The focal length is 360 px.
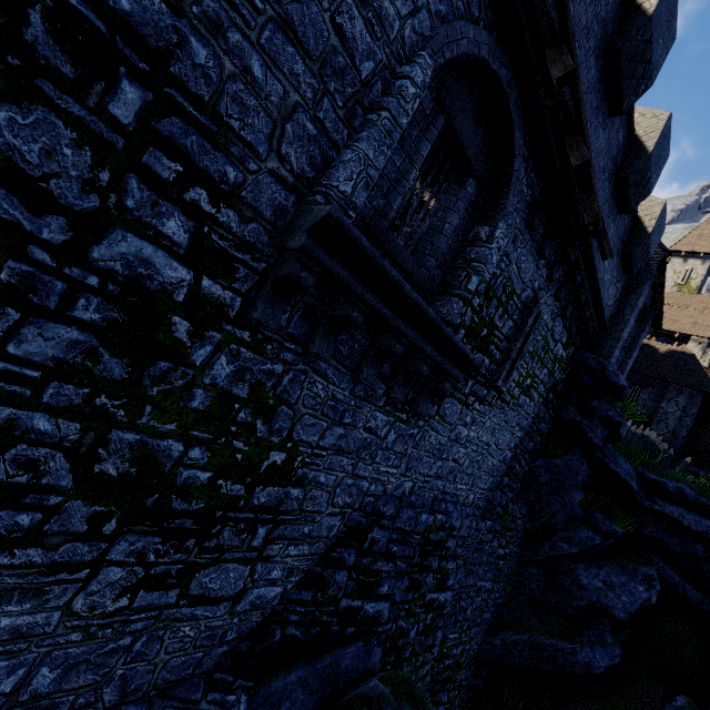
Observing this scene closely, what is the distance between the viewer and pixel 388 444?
6328 mm

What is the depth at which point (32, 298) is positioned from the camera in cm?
265

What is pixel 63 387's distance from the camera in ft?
9.64

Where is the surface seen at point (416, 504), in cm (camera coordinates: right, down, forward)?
(129, 313, 745)

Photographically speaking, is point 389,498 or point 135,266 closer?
point 135,266

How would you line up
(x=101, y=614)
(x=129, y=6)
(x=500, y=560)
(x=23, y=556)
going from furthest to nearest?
(x=500, y=560)
(x=101, y=614)
(x=23, y=556)
(x=129, y=6)

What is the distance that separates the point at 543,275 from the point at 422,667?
9.85 metres

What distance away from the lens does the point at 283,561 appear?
541 cm

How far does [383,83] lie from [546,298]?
6.58m

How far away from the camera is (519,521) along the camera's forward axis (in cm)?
1181

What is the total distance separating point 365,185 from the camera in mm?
4082

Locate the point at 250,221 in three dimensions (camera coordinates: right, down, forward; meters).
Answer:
(-1.04, -1.33, 3.54)

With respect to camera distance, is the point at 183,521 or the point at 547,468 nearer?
the point at 183,521

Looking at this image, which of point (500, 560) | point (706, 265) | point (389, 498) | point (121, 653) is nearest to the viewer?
point (121, 653)

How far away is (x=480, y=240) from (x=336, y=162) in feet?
11.8

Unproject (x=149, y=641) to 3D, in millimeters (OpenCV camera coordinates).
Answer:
(-2457, 3424, 4238)

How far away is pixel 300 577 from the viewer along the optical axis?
19.0 feet

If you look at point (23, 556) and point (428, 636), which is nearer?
point (23, 556)

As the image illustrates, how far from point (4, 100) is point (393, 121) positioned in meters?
3.39

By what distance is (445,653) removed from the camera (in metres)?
9.80

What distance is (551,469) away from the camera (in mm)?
12234

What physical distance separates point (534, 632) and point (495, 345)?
1052cm

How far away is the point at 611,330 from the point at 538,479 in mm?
5746
